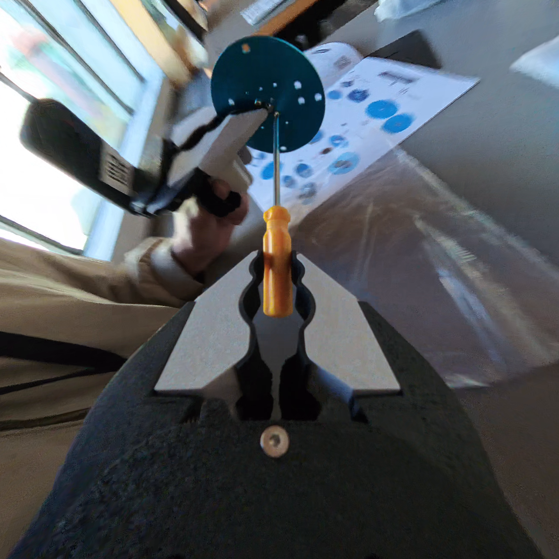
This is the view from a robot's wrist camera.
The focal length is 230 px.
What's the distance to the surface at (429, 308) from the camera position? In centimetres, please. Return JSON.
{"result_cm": 18.9}

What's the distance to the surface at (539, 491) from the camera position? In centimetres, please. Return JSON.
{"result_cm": 12.5}

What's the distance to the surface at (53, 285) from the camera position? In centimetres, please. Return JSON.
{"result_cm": 26.1}

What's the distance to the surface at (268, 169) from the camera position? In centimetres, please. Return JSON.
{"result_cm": 38.0}

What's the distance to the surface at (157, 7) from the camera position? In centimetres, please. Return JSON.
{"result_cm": 362.1}

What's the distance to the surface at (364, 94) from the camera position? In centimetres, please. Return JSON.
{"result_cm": 35.1}

